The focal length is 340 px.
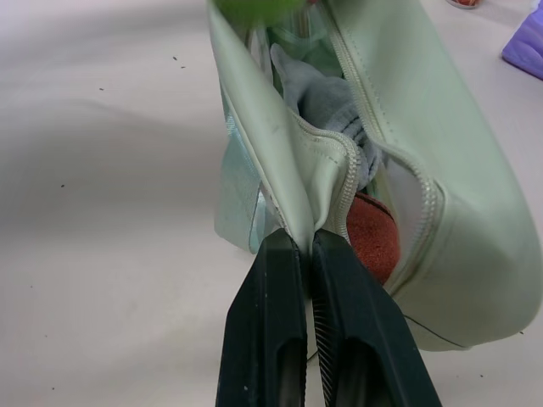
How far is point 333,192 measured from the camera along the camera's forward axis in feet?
0.327

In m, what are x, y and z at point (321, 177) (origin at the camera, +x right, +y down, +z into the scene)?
(0.016, -0.008, 0.100)

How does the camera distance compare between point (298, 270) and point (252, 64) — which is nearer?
point (298, 270)

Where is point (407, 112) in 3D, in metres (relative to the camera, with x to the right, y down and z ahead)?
(0.046, -0.030, 0.108)

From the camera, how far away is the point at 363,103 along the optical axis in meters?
0.110

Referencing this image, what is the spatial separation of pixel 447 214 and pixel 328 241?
0.032 meters

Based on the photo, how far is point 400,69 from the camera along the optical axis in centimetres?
11.0

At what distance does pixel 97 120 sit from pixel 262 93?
0.243m

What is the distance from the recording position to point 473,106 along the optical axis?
108mm

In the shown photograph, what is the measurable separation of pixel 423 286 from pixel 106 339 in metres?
0.186

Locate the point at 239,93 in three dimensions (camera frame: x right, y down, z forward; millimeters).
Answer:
(-8, -33, 100)

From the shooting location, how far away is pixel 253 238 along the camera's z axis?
15.0 cm

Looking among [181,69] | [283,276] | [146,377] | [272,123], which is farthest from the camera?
[181,69]

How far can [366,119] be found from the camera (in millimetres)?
109

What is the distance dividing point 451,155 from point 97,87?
31.5 centimetres

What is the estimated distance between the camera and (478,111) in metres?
0.108

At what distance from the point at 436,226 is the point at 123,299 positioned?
19.5 centimetres

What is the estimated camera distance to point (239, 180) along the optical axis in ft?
0.446

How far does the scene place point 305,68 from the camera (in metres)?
0.172

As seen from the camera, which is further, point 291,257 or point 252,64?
point 252,64

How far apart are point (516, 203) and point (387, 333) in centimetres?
5.9

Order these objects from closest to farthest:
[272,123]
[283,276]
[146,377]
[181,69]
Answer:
[283,276] → [272,123] → [146,377] → [181,69]
